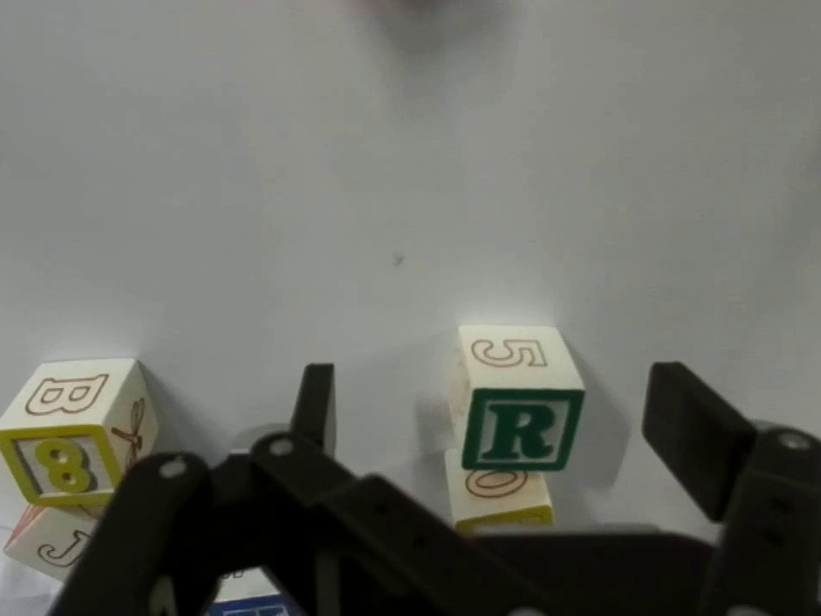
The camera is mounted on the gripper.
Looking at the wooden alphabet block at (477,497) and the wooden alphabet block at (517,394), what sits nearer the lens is the wooden alphabet block at (517,394).
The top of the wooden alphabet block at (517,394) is 3.0 cm above the table.
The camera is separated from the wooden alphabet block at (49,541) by 18.8 cm.
